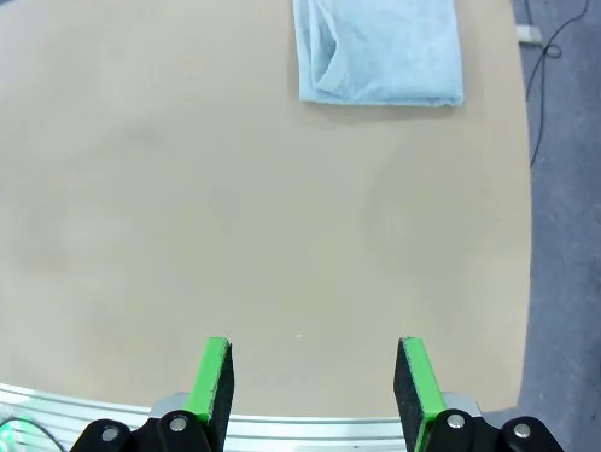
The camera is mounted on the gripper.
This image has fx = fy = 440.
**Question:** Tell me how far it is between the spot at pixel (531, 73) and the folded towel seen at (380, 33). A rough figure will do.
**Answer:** roughly 1123 millimeters

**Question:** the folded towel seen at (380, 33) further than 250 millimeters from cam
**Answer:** Yep

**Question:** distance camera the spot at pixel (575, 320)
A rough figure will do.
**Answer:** Roughly 1298 millimeters from the viewpoint.

